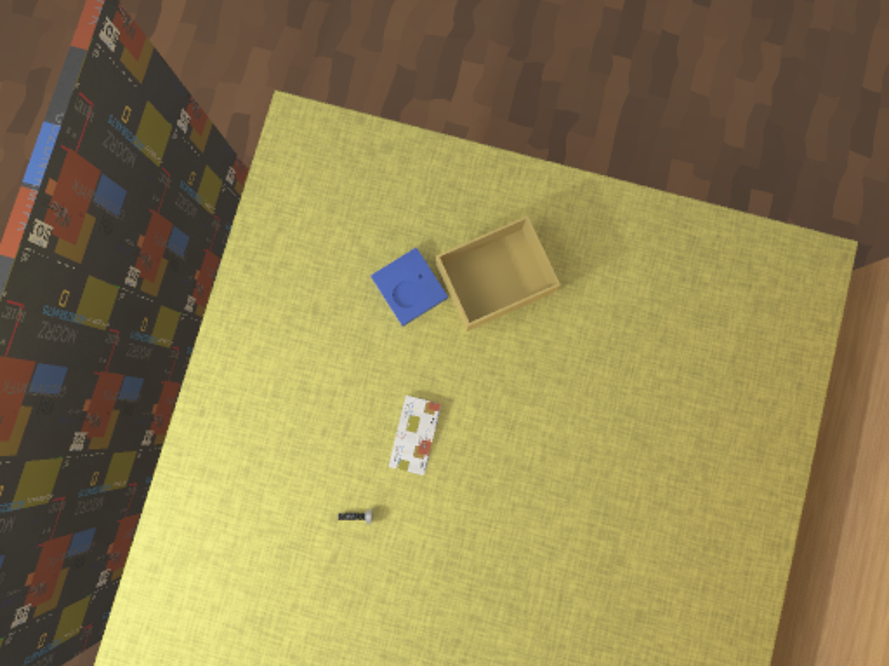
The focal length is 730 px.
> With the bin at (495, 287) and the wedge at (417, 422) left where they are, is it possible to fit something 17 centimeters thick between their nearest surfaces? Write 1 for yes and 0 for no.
0
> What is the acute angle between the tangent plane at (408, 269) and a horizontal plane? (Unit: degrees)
Approximately 0°.
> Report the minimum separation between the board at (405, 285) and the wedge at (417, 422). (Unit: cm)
Approximately 9 centimeters.
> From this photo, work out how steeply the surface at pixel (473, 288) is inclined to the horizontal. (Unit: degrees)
Approximately 0°.
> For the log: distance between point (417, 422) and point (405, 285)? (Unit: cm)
Approximately 17 centimeters.
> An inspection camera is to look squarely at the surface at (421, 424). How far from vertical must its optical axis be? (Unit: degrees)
Approximately 8°.
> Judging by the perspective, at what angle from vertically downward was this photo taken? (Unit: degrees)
Approximately 7°.
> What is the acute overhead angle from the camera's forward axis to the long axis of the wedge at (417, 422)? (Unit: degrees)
Approximately 13°.
